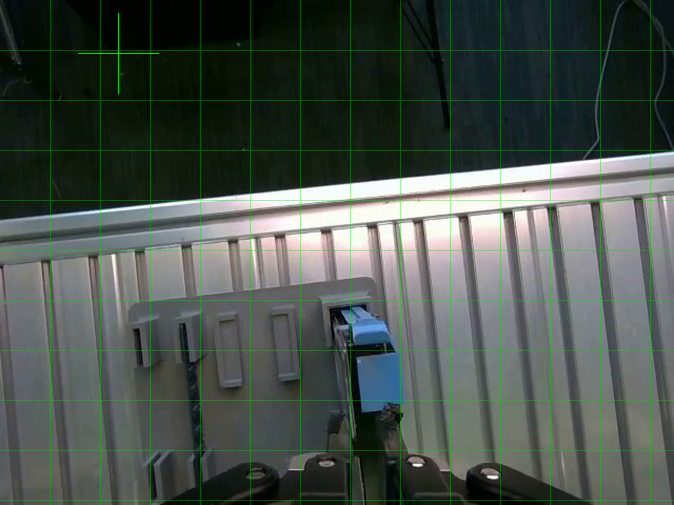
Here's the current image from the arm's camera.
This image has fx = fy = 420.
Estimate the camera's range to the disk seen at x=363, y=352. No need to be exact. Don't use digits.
one hundred ninety-eight millimetres
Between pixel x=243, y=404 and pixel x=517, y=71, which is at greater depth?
pixel x=517, y=71
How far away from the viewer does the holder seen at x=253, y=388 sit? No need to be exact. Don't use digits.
three hundred thirty-eight millimetres
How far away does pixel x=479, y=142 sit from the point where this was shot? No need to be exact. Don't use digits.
one thousand two hundred seven millimetres
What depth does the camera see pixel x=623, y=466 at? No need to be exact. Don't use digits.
three hundred fifty-nine millimetres
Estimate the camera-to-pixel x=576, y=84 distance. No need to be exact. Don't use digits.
one thousand two hundred thirty-three millimetres
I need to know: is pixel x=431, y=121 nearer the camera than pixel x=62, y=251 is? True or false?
false
